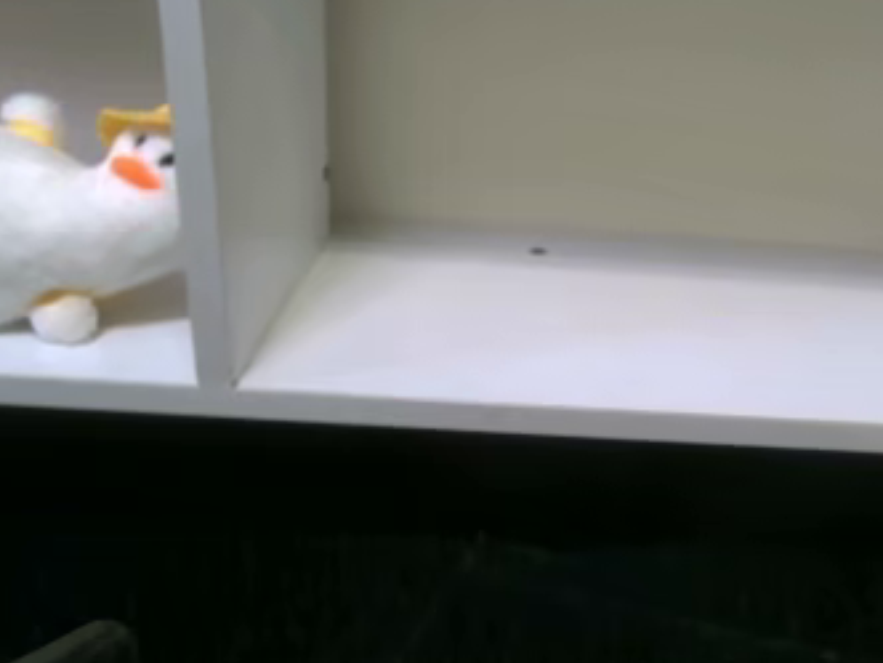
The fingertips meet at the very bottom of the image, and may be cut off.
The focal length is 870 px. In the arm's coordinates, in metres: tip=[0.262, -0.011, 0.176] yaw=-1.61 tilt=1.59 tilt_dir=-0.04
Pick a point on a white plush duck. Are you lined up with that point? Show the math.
White plush duck: pixel (9, 222)
Spot straight below the gripper: below the image
Offset right in the image ≈ -0.201 m
Offset up in the image ≈ 0.226 m
Image right, in the arm's axes = (cos(yaw), sin(yaw)) = (cos(-1.61), sin(-1.61)) = (-0.039, -0.999)
Image up, in the arm's axes = (-sin(yaw), cos(yaw)) = (0.999, -0.039)
Move = offset right * image right + offset up * image up = -0.201 * (-0.039, -0.999) + 0.226 * (0.999, -0.039) = (0.234, 0.192) m
Target = tip + move = (0.262, -0.011) + (0.234, 0.192) = (0.496, 0.181) m
Distance to move = sqrt(0.234^2 + 0.192^2) = 0.303 m
Lined up (within 0.02 m)? 0.303 >= 0.02, so no
